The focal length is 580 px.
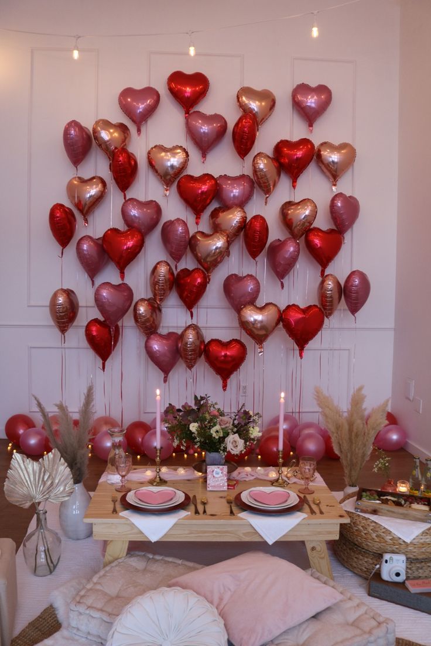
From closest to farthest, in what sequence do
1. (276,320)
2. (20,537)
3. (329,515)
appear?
(329,515), (20,537), (276,320)

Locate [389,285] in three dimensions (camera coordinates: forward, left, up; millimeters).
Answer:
(4207, -1262, 274)

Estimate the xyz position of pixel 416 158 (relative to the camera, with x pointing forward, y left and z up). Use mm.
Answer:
(3842, -1331, 1087)

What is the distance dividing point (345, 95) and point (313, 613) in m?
3.48

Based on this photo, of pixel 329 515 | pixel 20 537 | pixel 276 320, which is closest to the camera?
pixel 329 515

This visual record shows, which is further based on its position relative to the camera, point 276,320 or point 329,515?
point 276,320

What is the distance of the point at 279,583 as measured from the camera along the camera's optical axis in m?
1.81

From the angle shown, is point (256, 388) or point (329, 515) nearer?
point (329, 515)

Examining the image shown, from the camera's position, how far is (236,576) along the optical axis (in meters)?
1.84

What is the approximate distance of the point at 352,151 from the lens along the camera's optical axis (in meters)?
3.93

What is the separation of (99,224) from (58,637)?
2.79 m

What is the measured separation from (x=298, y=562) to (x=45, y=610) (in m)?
1.01

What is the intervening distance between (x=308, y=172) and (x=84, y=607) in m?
3.18

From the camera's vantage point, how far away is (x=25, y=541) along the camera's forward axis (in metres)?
2.23

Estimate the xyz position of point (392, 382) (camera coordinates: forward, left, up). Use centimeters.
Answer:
(426, -129, -44)

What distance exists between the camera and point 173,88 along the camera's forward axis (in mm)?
3875

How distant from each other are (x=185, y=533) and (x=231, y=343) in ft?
5.93

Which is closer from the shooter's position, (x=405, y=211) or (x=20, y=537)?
(x=20, y=537)

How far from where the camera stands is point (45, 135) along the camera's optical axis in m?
3.99

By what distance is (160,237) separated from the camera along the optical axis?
13.3 feet

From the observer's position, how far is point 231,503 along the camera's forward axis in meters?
2.16

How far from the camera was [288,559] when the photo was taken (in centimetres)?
242

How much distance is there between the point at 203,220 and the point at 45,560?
250 cm
